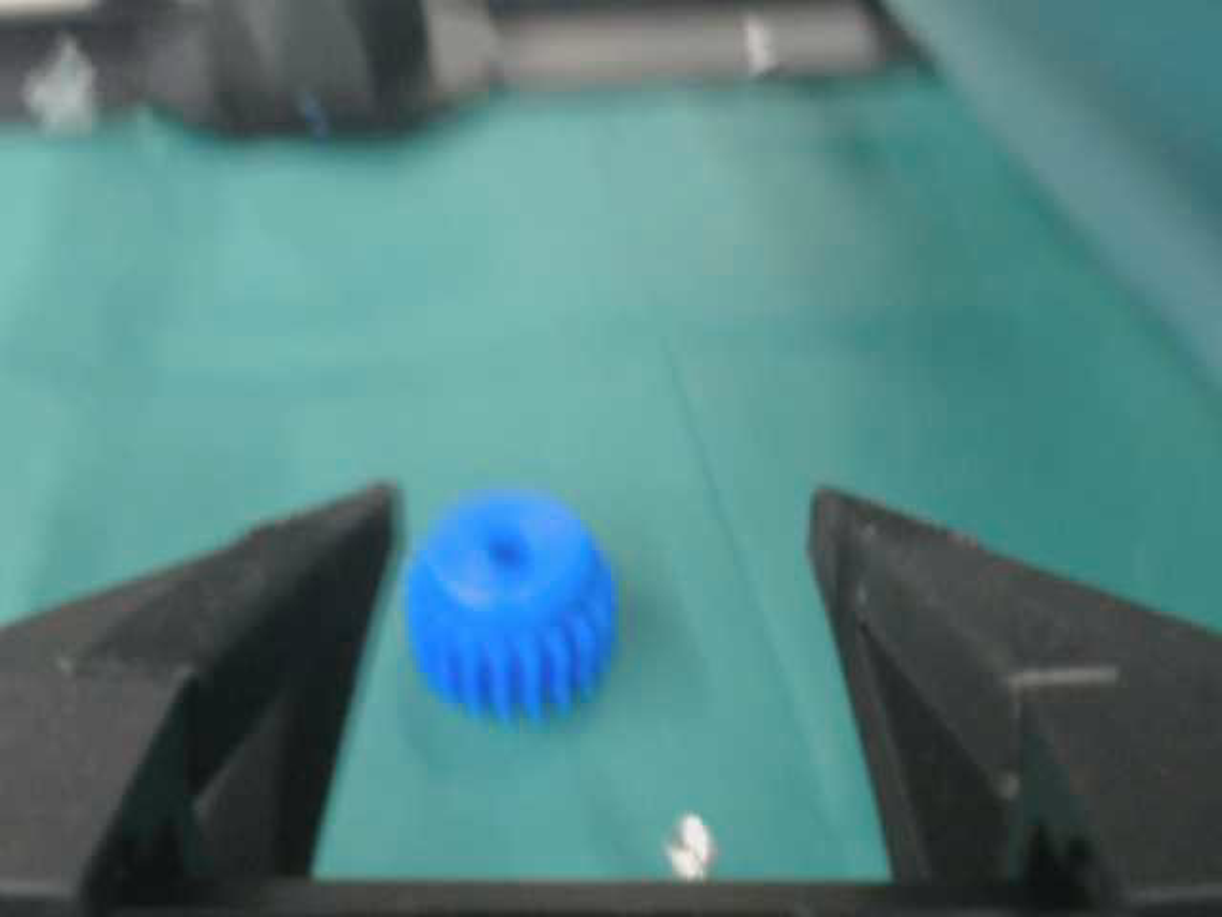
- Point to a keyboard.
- The camera can't see the keyboard from here.
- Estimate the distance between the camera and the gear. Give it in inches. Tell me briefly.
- Maybe 14.1 inches.
